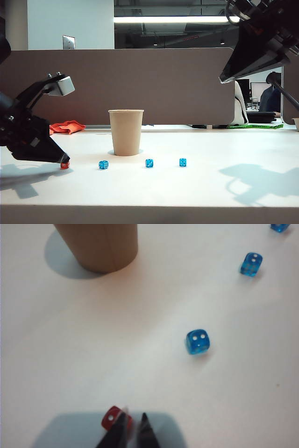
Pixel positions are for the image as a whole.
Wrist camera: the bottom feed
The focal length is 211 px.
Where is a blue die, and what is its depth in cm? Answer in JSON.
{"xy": [197, 341], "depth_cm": 12.3}
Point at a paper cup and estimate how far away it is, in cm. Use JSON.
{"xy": [101, 245], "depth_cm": 13.9}
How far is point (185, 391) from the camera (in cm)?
12.2
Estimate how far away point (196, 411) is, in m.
0.12
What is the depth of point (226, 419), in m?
0.11
